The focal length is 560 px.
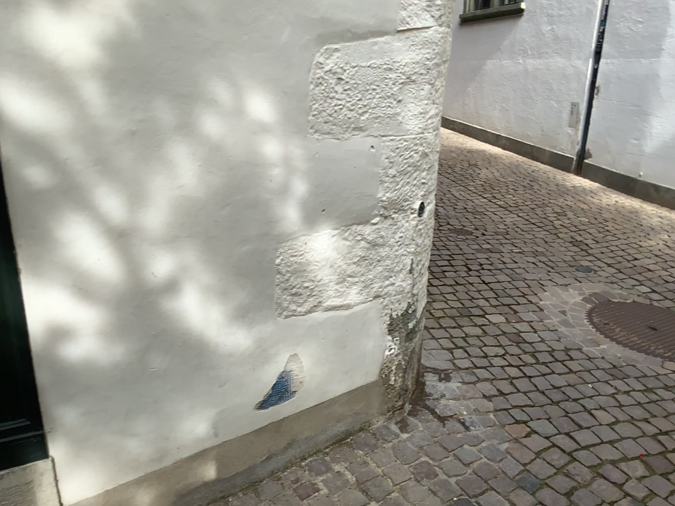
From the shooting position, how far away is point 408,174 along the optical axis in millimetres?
1983

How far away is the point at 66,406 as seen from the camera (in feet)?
4.90

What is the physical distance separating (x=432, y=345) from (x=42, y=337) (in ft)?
6.39

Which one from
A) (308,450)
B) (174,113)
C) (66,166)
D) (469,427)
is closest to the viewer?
(66,166)

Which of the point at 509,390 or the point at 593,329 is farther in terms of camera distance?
the point at 593,329

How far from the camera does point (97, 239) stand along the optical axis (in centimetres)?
143

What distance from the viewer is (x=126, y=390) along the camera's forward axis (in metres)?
1.59

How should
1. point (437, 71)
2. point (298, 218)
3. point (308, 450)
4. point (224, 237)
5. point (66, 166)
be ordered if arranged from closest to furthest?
point (66, 166) → point (224, 237) → point (298, 218) → point (437, 71) → point (308, 450)

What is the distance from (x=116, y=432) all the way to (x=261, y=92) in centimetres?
105

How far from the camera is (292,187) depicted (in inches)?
67.6

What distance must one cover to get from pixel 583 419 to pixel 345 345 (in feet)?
3.63

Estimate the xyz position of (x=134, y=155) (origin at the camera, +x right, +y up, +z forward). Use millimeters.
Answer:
(-501, 248, 1420)

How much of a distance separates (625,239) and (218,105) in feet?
13.8

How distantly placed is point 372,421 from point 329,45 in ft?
4.68

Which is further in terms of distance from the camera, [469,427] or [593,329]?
[593,329]

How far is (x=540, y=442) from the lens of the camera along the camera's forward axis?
2.19 metres

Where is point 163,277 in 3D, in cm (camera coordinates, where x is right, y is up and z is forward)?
(-47, -7, 156)

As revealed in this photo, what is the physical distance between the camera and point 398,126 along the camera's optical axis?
6.20 feet

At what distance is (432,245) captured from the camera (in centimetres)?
414

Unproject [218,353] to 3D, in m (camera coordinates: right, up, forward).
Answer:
(-0.35, -0.31, 1.74)

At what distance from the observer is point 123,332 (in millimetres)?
1536

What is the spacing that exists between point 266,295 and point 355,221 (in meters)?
0.40

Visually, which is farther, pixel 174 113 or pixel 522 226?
pixel 522 226
